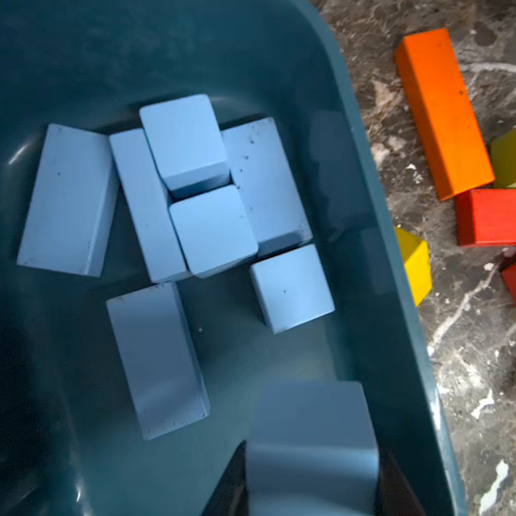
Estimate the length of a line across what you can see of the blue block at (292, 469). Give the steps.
Physical size ≈ 3.0 cm
Endpoints: (245, 467), (378, 473)
Apparent size = √((378 − 245)² + (473 − 467)²) = 133 px
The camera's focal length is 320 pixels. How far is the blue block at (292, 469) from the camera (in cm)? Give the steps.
Depth = focal length × physical size ÷ apparent size = 320 × 3.0 ÷ 133 = 7.2 cm
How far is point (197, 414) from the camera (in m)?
0.143
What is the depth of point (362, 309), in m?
0.142
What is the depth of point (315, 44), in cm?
11.9
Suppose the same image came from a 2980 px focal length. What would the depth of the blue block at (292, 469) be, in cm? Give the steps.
Depth = focal length × physical size ÷ apparent size = 2980 × 3.0 ÷ 133 = 67.2 cm
